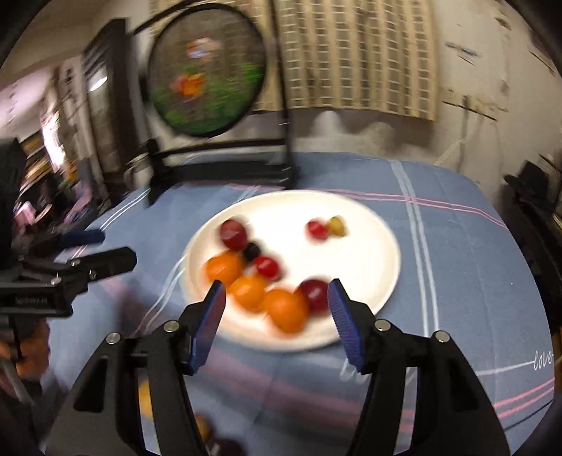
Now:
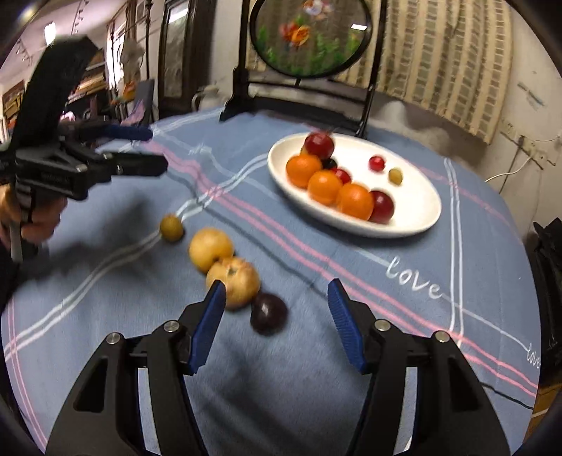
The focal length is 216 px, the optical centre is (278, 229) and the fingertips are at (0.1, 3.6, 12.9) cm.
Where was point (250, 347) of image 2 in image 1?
out of view
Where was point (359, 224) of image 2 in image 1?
[293, 342]
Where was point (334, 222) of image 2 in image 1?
[265, 348]
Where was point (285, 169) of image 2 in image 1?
[205, 276]
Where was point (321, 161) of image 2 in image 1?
[241, 253]
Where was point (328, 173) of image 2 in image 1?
[250, 274]
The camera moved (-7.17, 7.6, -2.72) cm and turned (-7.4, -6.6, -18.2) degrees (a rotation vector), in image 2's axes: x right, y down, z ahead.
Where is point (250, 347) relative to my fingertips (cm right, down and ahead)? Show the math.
Match in image 1: out of view, so can't triangulate
Depth ~ 13.7 cm
Right of the camera ~ -2.0 cm
Down from the camera ~ 8.5 cm
Offset = (right, down, depth) - fingertips = (-2.0, 8.5, 13.7) - (0.1, 3.6, 12.9) = (-2.1, 4.9, 0.8) cm
Would closing now pinch that exact spot? no
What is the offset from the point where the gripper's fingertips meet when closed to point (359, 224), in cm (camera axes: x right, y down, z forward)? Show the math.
Match in image 1: (293, 342)
Lens distortion: too large to triangulate
Depth ~ 18.6 cm
Right of the camera ~ 7.3 cm
Down from the camera ~ -0.4 cm
Offset = (right, down, depth) - fingertips = (7.3, -0.4, 18.6) - (0.1, 3.6, 12.9) = (7.2, -4.0, 5.7) cm
Would closing now pinch that exact spot? no
